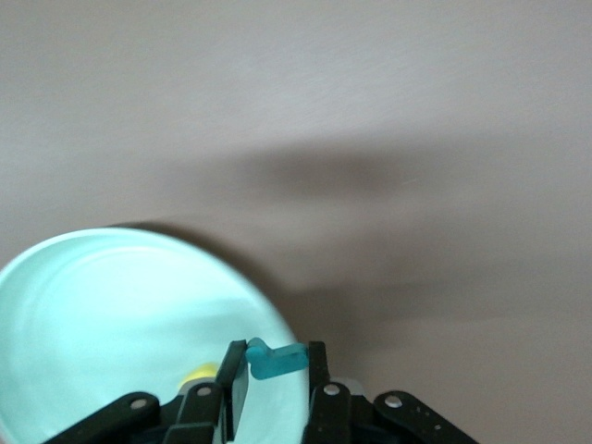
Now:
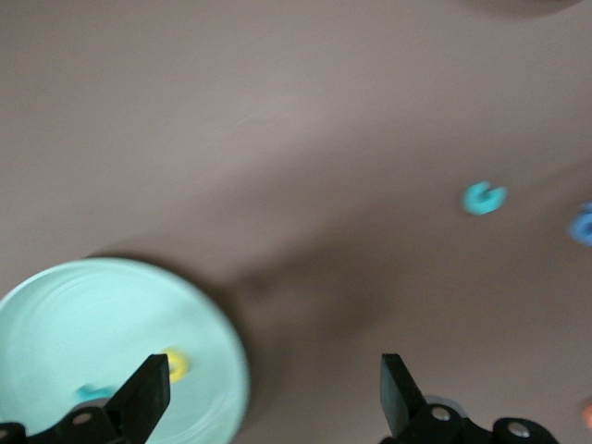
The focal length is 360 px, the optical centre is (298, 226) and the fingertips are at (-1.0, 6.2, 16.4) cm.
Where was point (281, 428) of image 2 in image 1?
out of view
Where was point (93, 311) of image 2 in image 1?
[110, 297]
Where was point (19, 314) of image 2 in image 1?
[28, 290]
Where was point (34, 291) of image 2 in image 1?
[47, 261]
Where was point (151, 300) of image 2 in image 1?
[182, 291]
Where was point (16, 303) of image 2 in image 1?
[24, 274]
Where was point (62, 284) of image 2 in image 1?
[81, 256]
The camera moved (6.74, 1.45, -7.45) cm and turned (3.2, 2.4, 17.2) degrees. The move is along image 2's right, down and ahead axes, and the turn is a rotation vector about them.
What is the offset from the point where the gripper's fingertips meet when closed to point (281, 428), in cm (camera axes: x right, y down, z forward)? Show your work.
Match in image 1: out of view, so can't triangulate
Estimated depth ≈ 31.1 cm
Right of the camera ≈ -1.5 cm
Down from the camera ≈ 17.7 cm
Offset = (right, down, depth) - fingertips = (-1.5, 17.7, 31.1) - (-1.0, 6.2, 16.4) = (-0.5, 11.5, 14.7) cm
Is that point where the fingertips would close? no
